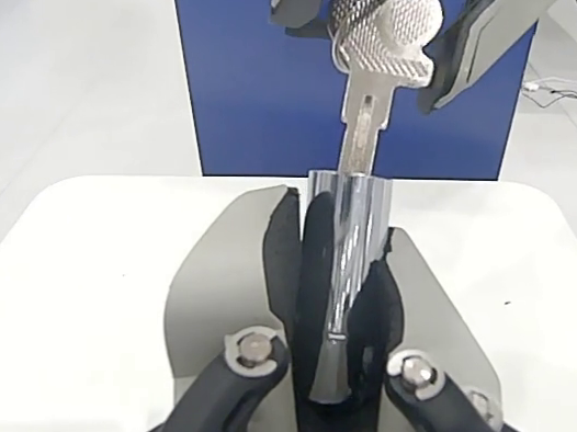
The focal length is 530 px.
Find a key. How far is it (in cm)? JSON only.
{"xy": [380, 31], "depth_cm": 11.2}
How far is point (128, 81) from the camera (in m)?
2.273
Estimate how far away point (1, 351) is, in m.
0.424
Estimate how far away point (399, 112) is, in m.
0.632
